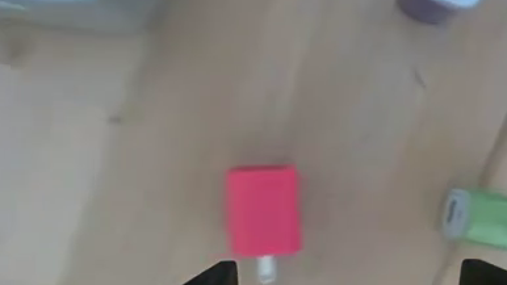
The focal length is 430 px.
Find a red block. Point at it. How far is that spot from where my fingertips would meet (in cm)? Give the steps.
Where the fingertips would meet: pixel (347, 274), depth ≈ 11.0 cm
Red block: pixel (262, 187), depth ≈ 18.8 cm
Ahead = object depth - fingertip depth = 18.8 - 11.0 = 7.8 cm
Right of the fingertips ≈ -3.0 cm
Down from the fingertips ≈ -2.5 cm
Distance = sqrt(ahead^2 + right^2 + down^2) = sqrt(7.8^2 + (-3.0)^2 + (-2.5)^2) = 8.7 cm
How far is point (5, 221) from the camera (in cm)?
20.3
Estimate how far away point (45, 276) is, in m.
0.211
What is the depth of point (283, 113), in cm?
21.7
